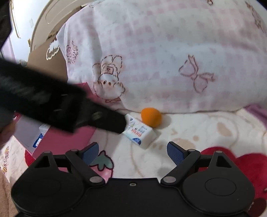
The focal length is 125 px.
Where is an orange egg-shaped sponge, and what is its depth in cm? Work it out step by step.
Position in the image: (151, 118)
Opposite edges: (141, 117), (161, 117)
Apparent size = 161 - 141 = 20 px
Real size: about 4.2 cm
Depth = focal length * real size / apparent size = 125 * 4.2 / 20 = 26.2 cm
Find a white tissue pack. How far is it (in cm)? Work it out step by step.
Position in the image: (139, 133)
Opposite edges: (131, 141), (143, 123)
Apparent size = sqrt((143 - 131)^2 + (141 - 123)^2) = 22 px
Real size: about 4.3 cm
Depth = focal length * real size / apparent size = 125 * 4.3 / 22 = 24.4 cm
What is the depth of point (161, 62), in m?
0.234
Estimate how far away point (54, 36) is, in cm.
40.9
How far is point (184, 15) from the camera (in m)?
0.179
